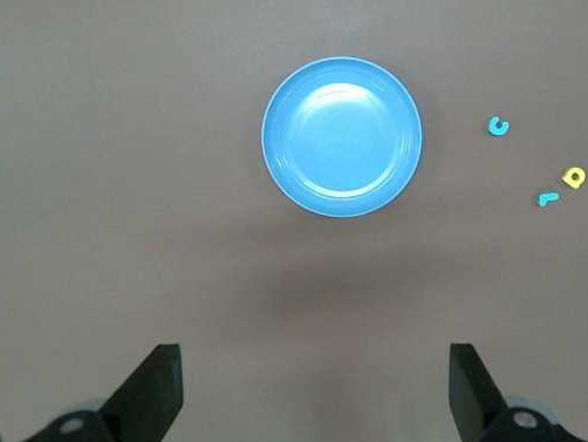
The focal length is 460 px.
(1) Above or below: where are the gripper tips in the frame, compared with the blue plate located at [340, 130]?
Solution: below
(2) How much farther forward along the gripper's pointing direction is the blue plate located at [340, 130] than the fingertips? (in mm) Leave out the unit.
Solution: 422
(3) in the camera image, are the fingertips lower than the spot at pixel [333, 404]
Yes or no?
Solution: no
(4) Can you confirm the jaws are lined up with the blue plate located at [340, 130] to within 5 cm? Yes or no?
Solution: no
